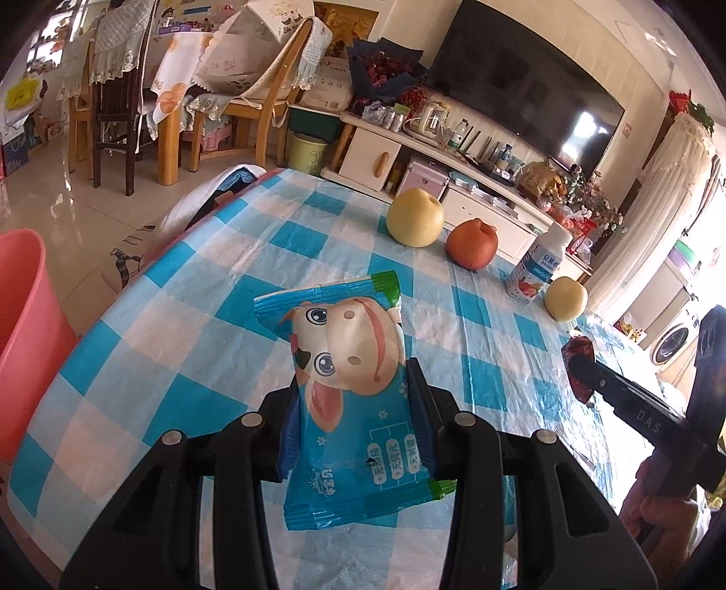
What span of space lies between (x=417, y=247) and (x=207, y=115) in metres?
1.372

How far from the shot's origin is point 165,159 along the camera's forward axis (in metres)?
0.972

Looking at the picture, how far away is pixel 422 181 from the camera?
1.294m

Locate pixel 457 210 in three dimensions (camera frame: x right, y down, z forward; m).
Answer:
(0.524, -0.459, 1.369)

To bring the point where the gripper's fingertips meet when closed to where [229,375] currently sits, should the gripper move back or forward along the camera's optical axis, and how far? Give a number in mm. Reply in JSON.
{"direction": "forward", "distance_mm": 42}

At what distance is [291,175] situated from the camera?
432mm

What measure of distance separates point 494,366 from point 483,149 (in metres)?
1.624

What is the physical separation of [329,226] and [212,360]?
23.2 cm

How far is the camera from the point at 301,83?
103.5 centimetres

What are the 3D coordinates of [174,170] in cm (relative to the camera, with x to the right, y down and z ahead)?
(-91.4, -62.7, 105.8)

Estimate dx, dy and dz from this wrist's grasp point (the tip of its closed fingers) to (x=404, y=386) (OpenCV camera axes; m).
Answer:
(0.019, 0.001, -0.024)

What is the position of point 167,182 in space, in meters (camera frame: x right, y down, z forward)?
(-0.952, -0.569, 1.061)

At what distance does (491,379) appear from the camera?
0.835ft

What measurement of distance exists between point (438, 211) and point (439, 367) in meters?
0.208

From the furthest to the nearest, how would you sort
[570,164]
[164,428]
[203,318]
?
[570,164] > [203,318] > [164,428]

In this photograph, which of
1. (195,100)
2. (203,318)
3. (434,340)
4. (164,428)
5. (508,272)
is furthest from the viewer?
(195,100)

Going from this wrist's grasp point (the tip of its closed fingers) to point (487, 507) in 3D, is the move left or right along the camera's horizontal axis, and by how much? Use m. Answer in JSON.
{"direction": "right", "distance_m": 0.028}

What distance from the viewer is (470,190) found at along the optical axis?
1.331m

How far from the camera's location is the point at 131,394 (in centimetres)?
13.0

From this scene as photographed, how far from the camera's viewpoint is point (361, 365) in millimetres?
109

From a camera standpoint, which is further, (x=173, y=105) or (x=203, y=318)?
(x=173, y=105)

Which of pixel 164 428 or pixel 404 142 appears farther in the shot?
pixel 404 142

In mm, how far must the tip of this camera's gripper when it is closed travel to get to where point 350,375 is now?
24

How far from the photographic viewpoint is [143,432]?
119mm

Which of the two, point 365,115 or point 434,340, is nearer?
point 434,340

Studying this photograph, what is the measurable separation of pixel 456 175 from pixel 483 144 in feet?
1.117

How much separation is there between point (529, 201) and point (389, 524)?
5.504ft
